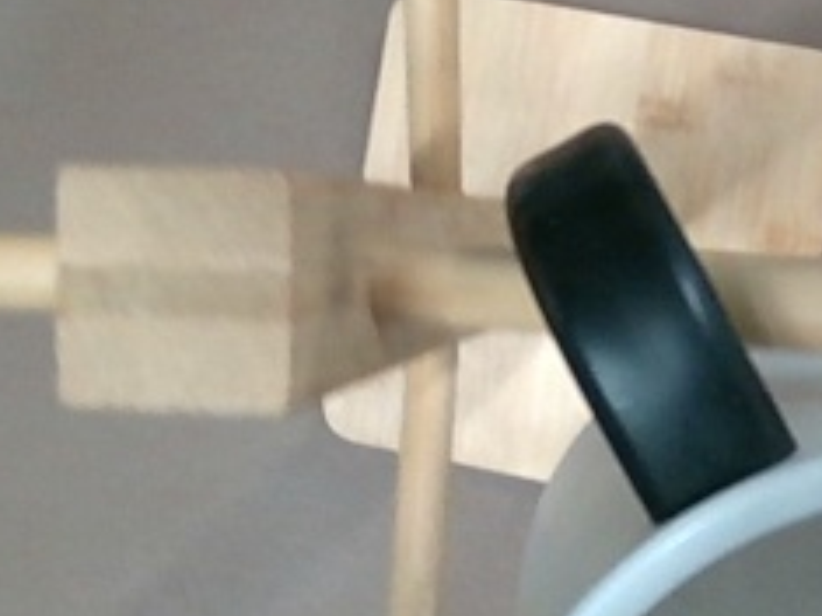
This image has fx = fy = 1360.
For a two-finger grasp, how wide is the black handle?
1.5 centimeters
Could you tell me how long the black handle is in the real world?
3.7 centimeters
